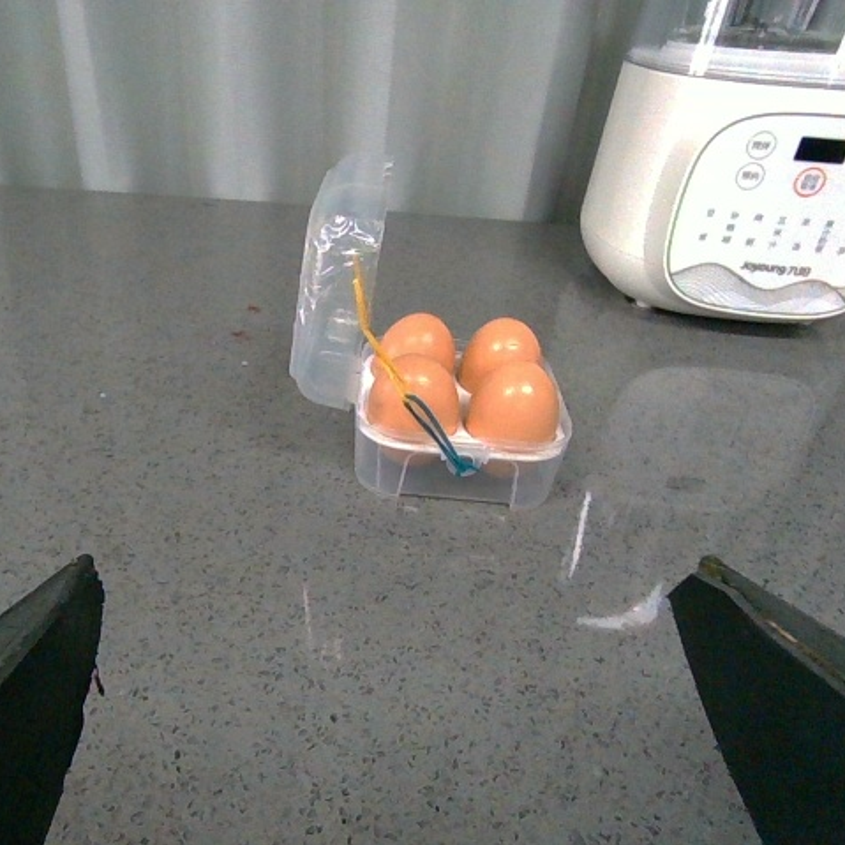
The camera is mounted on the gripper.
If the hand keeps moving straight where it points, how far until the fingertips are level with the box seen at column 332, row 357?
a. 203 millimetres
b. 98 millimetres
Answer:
a
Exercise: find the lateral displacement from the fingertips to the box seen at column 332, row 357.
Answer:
Left by 5 millimetres.
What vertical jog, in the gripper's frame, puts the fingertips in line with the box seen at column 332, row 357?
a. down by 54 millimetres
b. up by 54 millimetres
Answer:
a
